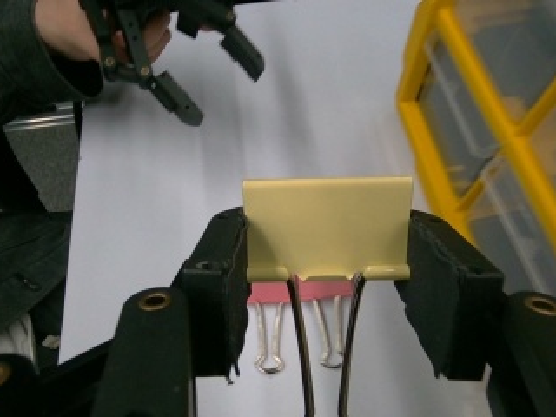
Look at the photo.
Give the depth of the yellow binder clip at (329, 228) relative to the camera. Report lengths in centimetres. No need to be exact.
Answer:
8 centimetres
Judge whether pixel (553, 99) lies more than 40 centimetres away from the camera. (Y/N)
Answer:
N
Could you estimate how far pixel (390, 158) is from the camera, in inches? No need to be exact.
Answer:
14 inches
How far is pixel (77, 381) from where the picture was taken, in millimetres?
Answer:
62 millimetres
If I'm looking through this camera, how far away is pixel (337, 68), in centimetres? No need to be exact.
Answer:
42 centimetres
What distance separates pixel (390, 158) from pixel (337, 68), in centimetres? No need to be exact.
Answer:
13 centimetres
